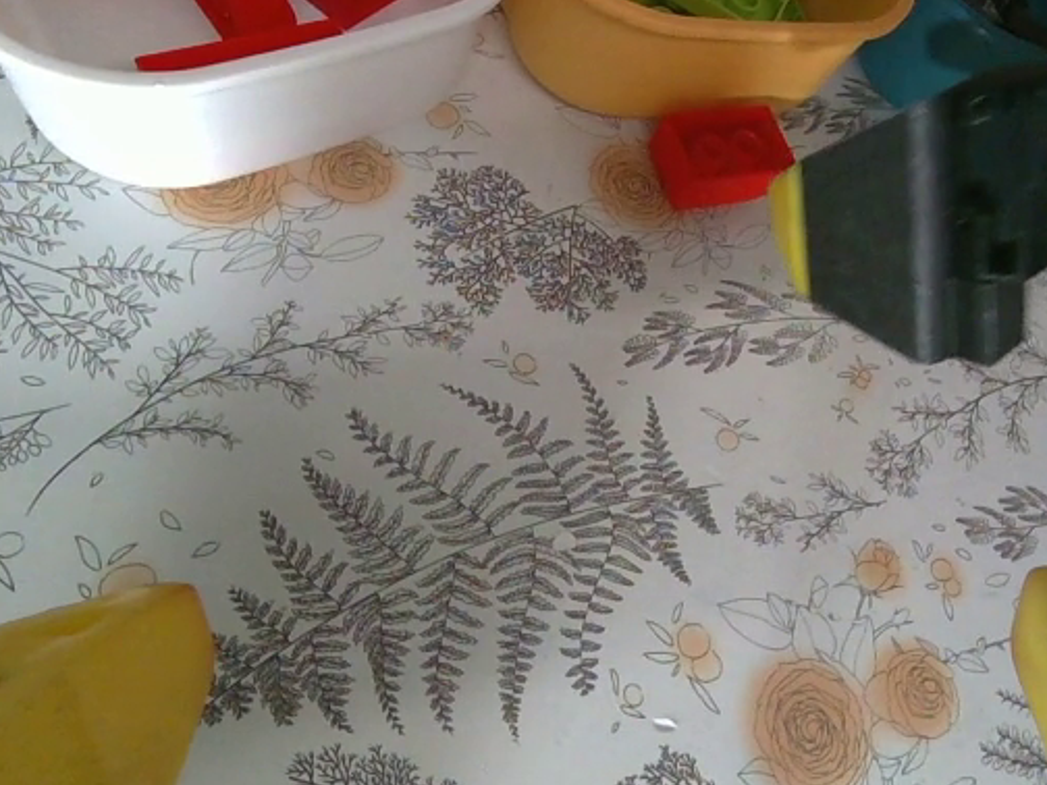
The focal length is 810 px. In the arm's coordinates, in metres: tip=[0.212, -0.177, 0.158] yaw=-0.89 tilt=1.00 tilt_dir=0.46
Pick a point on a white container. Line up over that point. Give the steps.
White container: at (69, 40)
Going straight down, the gripper lands at: (435, 707)
Error right in the picture ~ -0.139 m
Error up in the picture ~ 0.195 m
Picture right, in the arm's axes = (cos(yaw), sin(yaw)) = (cos(-0.89), sin(-0.89)) = (0.629, -0.777)
Picture up, in the arm's axes = (-sin(yaw), cos(yaw)) = (0.777, 0.629)
Move = error right * picture right + error up * picture up = -0.139 * (0.629, -0.777) + 0.195 * (0.777, 0.629) = (0.064, 0.231) m
Goal = tip + move = (0.212, -0.177) + (0.064, 0.231) = (0.276, 0.054) m
Distance to move = sqrt(0.064**2 + 0.231**2) = 0.240 m
Lined up already (within 0.02 m)? 0.240 >= 0.02, so no
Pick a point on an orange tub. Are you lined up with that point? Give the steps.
Orange tub: at (609, 55)
Going straight down, the gripper lands at: (435, 707)
Error right in the picture ~ 0.036 m
Error up in the picture ~ 0.205 m
Picture right, in the arm's axes = (cos(yaw), sin(yaw)) = (cos(-0.89), sin(-0.89)) = (0.629, -0.777)
Picture up, in the arm's axes = (-sin(yaw), cos(yaw)) = (0.777, 0.629)
Move = error right * picture right + error up * picture up = 0.036 * (0.629, -0.777) + 0.205 * (0.777, 0.629) = (0.182, 0.101) m
Goal = tip + move = (0.212, -0.177) + (0.182, 0.101) = (0.394, -0.076) m
Distance to move = sqrt(0.182**2 + 0.101**2) = 0.208 m
Lined up (within 0.02 m)? 0.208 >= 0.02, so no
